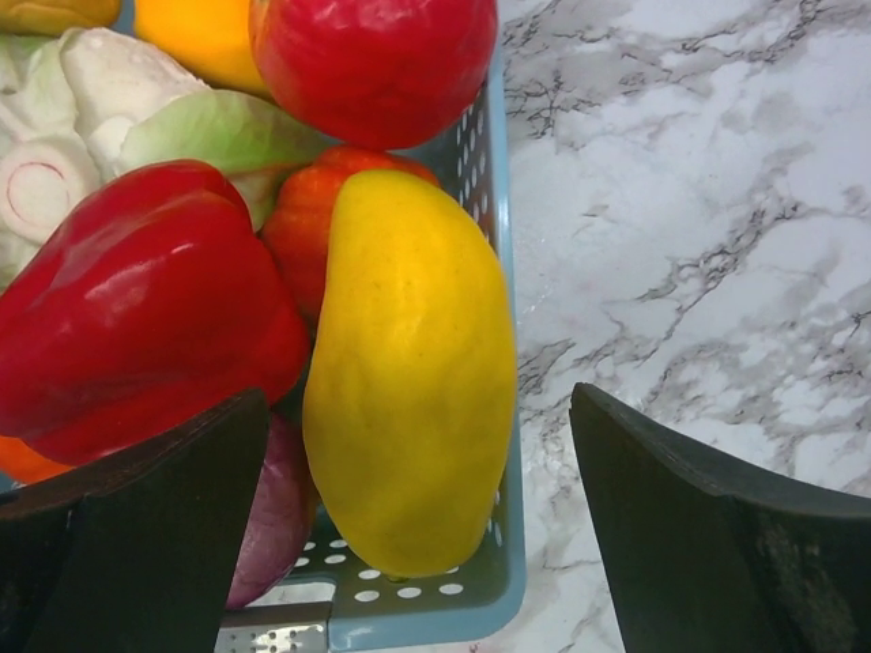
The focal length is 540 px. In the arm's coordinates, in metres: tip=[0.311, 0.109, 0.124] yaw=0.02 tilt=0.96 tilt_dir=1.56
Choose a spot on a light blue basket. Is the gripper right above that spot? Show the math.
Light blue basket: pixel (464, 604)
Where the gripper would land: (417, 400)
Error right in the picture ≈ 0.015 m
Error up in the picture ≈ -0.068 m
Picture right, in the arm's axes = (cos(yaw), sin(yaw)) = (cos(0.02), sin(0.02)) = (1.000, 0.020)
Picture up, in the arm's axes = (-sin(yaw), cos(yaw)) = (-0.020, 1.000)
Move = error right × picture right + error up × picture up = 0.015 × (1.000, 0.020) + (-0.068) × (-0.020, 1.000) = (0.016, -0.068) m
Target = tip + move = (0.311, 0.109) + (0.016, -0.068) = (0.327, 0.041) m
Distance to move = √(0.016² + (-0.068)²) = 0.070 m
Lined up (within 0.02 m)? 0.070 ≥ 0.02, so no
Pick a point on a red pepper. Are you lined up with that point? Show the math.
Red pepper: pixel (153, 312)
Where the gripper would land: (417, 400)
Error right in the picture ≈ -0.064 m
Error up in the picture ≈ 0.022 m
Picture right, in the arm's axes = (cos(yaw), sin(yaw)) = (cos(0.02), sin(0.02)) = (1.000, 0.020)
Picture up, in the arm's axes = (-sin(yaw), cos(yaw)) = (-0.020, 1.000)
Move = error right × picture right + error up × picture up = -0.064 × (1.000, 0.020) + 0.022 × (-0.020, 1.000) = (-0.064, 0.021) m
Target = tip + move = (0.311, 0.109) + (-0.064, 0.021) = (0.247, 0.130) m
Distance to move = √((-0.064)² + 0.021²) = 0.067 m
Lined up (within 0.02 m)? 0.067 ≥ 0.02, so no
